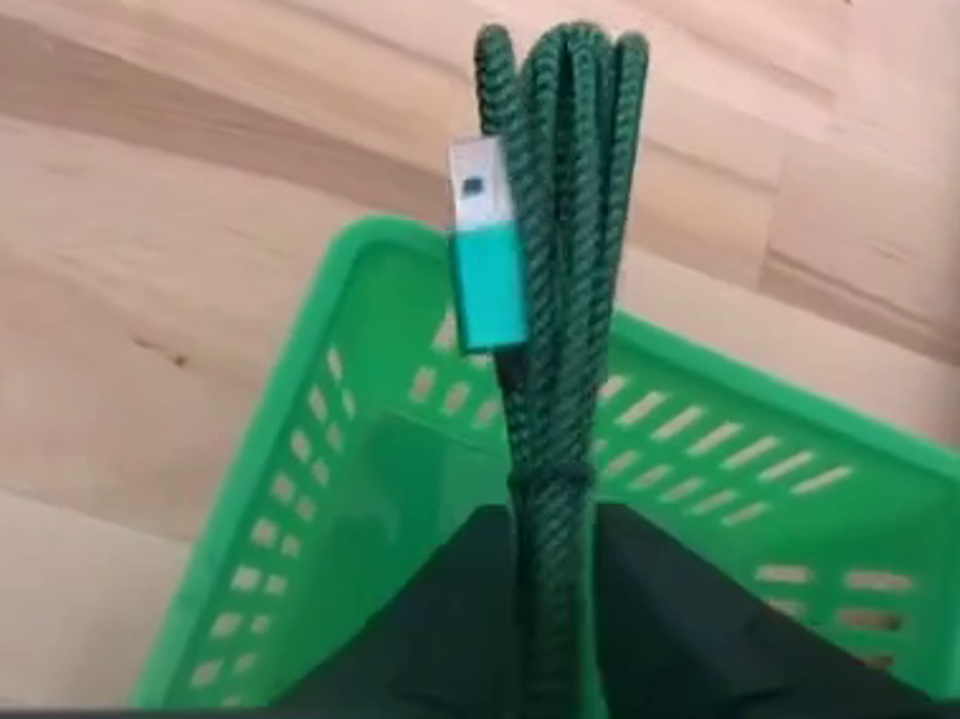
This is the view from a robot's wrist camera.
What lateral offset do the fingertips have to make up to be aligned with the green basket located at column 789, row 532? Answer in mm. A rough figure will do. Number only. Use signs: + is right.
48
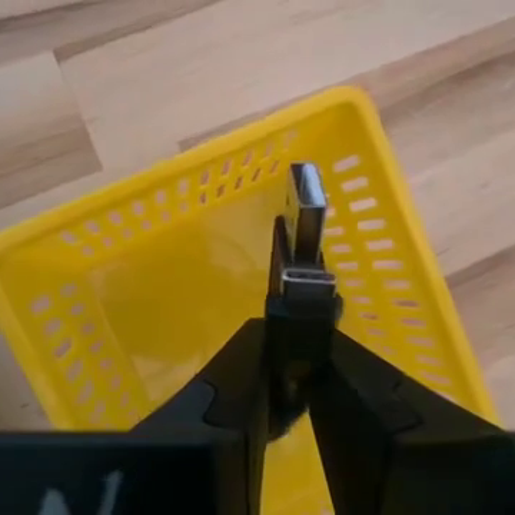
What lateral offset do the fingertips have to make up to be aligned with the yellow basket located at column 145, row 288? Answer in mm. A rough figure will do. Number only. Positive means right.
-48
